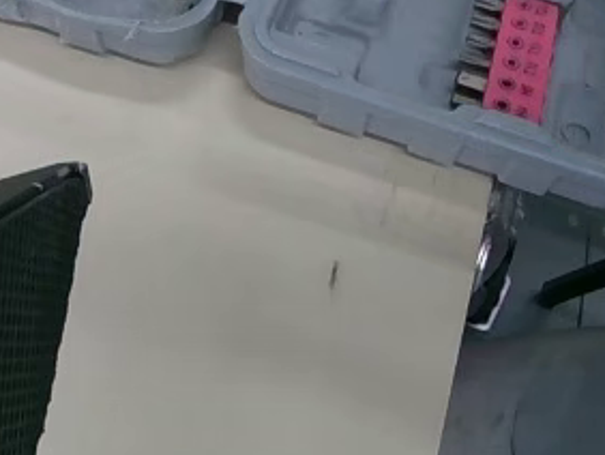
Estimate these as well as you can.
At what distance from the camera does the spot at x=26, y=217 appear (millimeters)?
The depth of the spot at x=26, y=217 is 81 millimeters.
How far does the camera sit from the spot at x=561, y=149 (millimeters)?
From the lens, the spot at x=561, y=149 is about 212 millimeters away.
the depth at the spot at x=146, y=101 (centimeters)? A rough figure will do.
Measured from the camera, the spot at x=146, y=101 is 23 centimeters away.
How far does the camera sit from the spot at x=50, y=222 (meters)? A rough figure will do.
The camera sees the spot at x=50, y=222 at a depth of 0.09 meters.
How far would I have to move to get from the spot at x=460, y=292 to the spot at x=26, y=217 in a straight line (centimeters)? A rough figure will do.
The actual distance between the spot at x=460, y=292 and the spot at x=26, y=217 is close to 15 centimeters.
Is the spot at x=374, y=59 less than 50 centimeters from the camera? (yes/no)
Yes.
